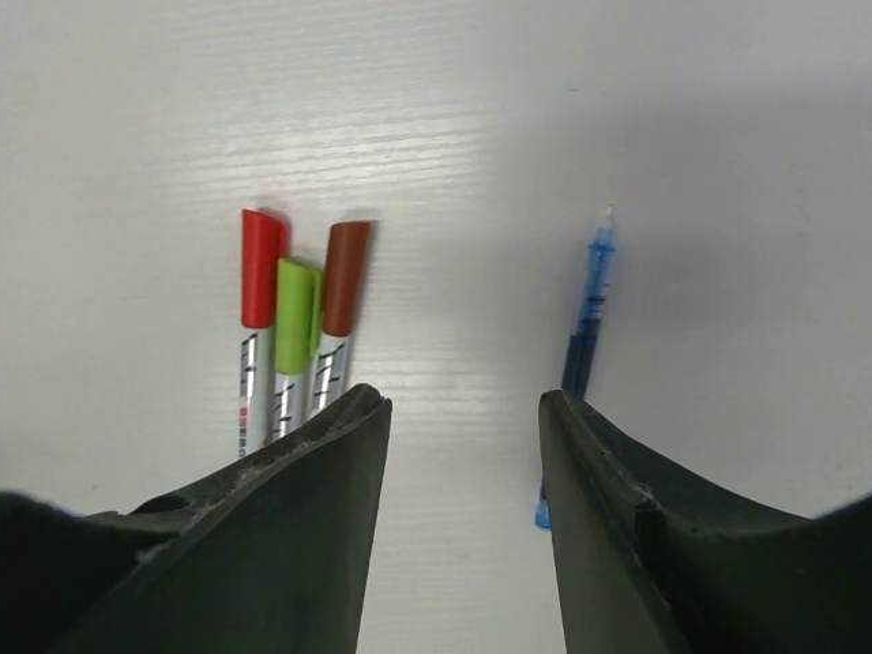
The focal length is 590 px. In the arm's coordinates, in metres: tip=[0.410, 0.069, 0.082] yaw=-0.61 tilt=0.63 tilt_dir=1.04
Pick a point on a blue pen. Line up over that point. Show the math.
Blue pen: at (585, 333)
Spot straight below the gripper: (474, 329)
Offset right in the picture: about 0.039 m
Offset up in the picture: about 0.002 m
Picture right, in the arm's axes = (cos(yaw), sin(yaw)) = (cos(-0.61), sin(-0.61)) = (0.820, -0.573)
Picture up, in the arm's axes = (-sin(yaw), cos(yaw)) = (0.573, 0.820)
Move = offset right * picture right + offset up * picture up = 0.039 * (0.820, -0.573) + 0.002 * (0.573, 0.820) = (0.033, -0.021) m
Target = tip + move = (0.410, 0.069) + (0.033, -0.021) = (0.443, 0.048) m
Distance to move = sqrt(0.033^2 + (-0.021)^2) = 0.039 m
Lined up before moving (within 0.02 m)? 0.039 >= 0.02, so no
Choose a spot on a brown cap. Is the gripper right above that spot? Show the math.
Brown cap: at (349, 237)
Spot straight below the gripper: (474, 329)
Offset right in the picture: about -0.043 m
Offset up in the picture: about 0.034 m
Picture right, in the arm's axes = (cos(yaw), sin(yaw)) = (cos(-0.61), sin(-0.61)) = (0.820, -0.573)
Picture up, in the arm's axes = (-sin(yaw), cos(yaw)) = (0.573, 0.820)
Move = offset right * picture right + offset up * picture up = -0.043 * (0.820, -0.573) + 0.034 * (0.573, 0.820) = (-0.016, 0.053) m
Target = tip + move = (0.410, 0.069) + (-0.016, 0.053) = (0.394, 0.122) m
Distance to move = sqrt((-0.016)^2 + 0.053^2) = 0.055 m
Lined up (within 0.02 m)? 0.055 >= 0.02, so no
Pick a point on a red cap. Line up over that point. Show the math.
Red cap: at (265, 232)
Spot straight below the gripper: (474, 329)
Offset right in the picture: about -0.073 m
Offset up in the picture: about 0.036 m
Picture right, in the arm's axes = (cos(yaw), sin(yaw)) = (cos(-0.61), sin(-0.61)) = (0.820, -0.573)
Picture up, in the arm's axes = (-sin(yaw), cos(yaw)) = (0.573, 0.820)
Move = offset right * picture right + offset up * picture up = -0.073 * (0.820, -0.573) + 0.036 * (0.573, 0.820) = (-0.039, 0.071) m
Target = tip + move = (0.410, 0.069) + (-0.039, 0.071) = (0.371, 0.140) m
Distance to move = sqrt((-0.039)^2 + 0.071^2) = 0.081 m
Lined up before moving (within 0.02 m)? 0.081 >= 0.02, so no
